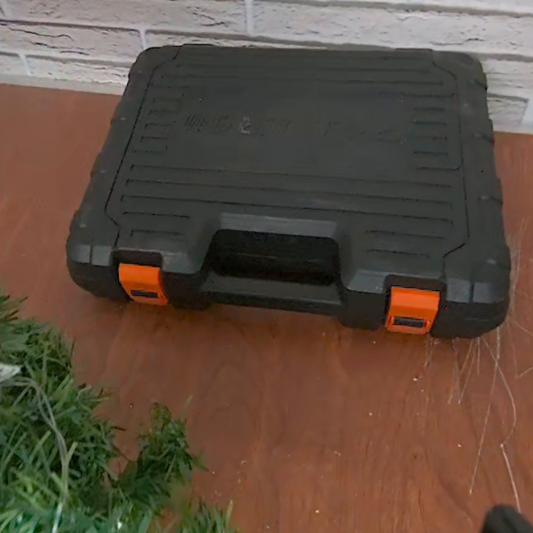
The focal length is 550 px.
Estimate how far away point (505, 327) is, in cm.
46.4
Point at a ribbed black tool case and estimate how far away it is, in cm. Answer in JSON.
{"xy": [294, 180], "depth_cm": 47.6}
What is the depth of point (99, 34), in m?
0.634
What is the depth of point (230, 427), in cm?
44.2
